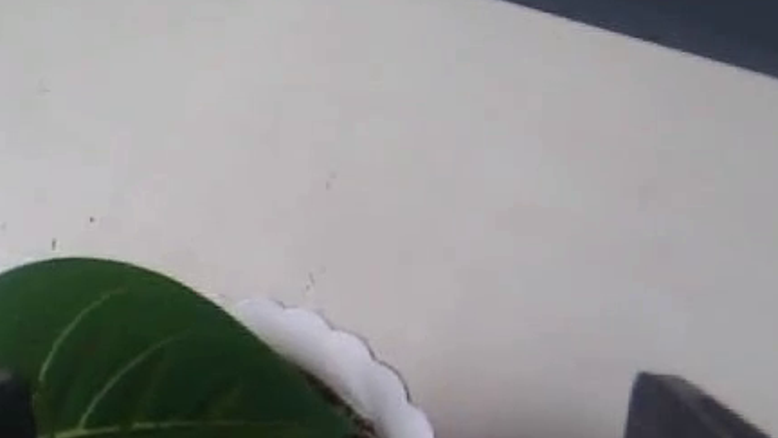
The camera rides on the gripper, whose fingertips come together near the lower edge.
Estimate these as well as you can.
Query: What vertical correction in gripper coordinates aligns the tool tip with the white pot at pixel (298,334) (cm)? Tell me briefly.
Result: Move 4.8 cm down.
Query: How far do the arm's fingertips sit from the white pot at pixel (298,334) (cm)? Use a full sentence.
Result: The white pot at pixel (298,334) sits 12.3 cm from the gripper's fingertips.
